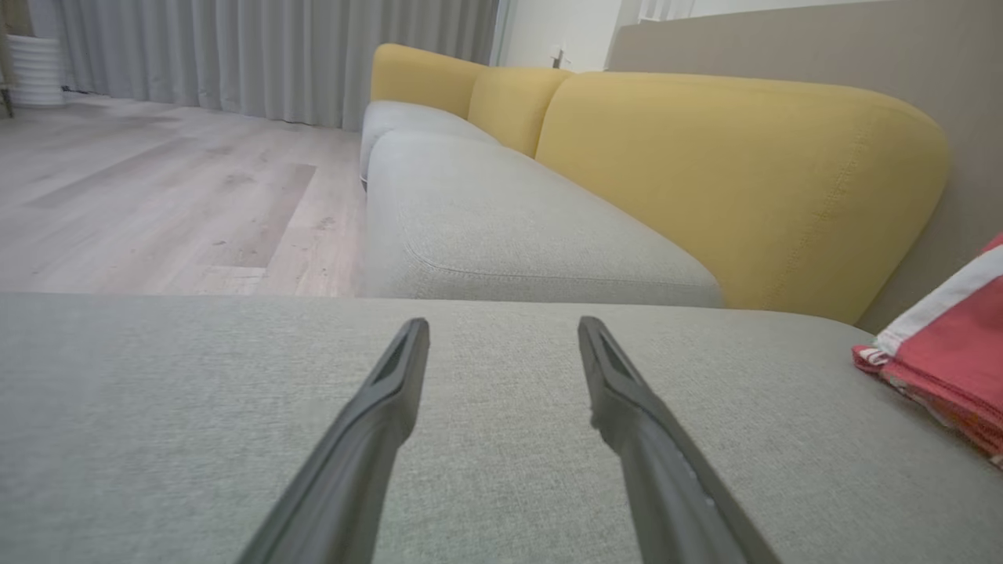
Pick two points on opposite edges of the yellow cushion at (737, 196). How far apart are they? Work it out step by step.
True size ≈ 41.0 cm
Edges: (724, 294), (753, 80)
Apparent size = √((753 - 724)² + (294 - 80)²) = 216 px
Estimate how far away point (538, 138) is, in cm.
153.7
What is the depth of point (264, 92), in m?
2.793
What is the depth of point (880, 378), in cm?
33.7
